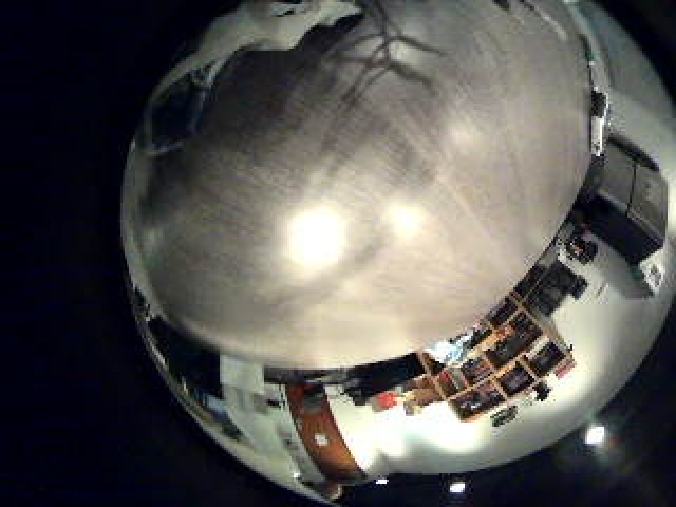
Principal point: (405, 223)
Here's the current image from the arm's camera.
closer to camera (the point at (x=520, y=174) vs the point at (x=533, y=231)) = point at (x=520, y=174)
distance from camera to the point at (x=415, y=341) (centimetres) = 23.5
the point at (x=374, y=305) depth estimate (centimetres) = 12.7
camera depth of the point at (x=442, y=298) (centimetres) = 17.9
the point at (x=358, y=224) depth (centimetres) = 8.3
lens-to-point at (x=453, y=305) distance (centimetres) = 21.0
